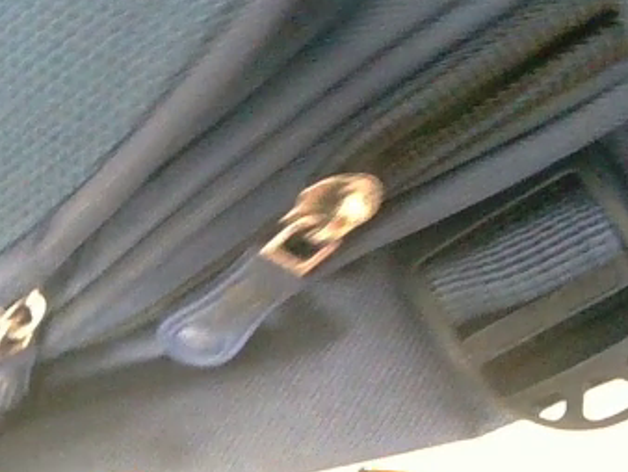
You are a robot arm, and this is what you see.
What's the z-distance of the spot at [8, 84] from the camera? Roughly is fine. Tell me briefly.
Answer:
Approximately 90 millimeters.
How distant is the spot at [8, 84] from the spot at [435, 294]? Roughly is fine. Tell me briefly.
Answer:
Straight line: 65 millimeters.
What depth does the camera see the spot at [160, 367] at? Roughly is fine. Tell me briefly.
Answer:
122 millimeters or so.
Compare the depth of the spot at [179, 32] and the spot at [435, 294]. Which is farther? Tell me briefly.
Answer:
My answer is the spot at [435, 294].
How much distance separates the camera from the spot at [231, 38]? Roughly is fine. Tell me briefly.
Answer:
It's 82 millimeters away.
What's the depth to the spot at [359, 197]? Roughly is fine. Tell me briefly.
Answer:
95 millimeters from the camera.
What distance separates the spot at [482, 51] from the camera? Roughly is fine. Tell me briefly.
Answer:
It's 88 millimeters away.
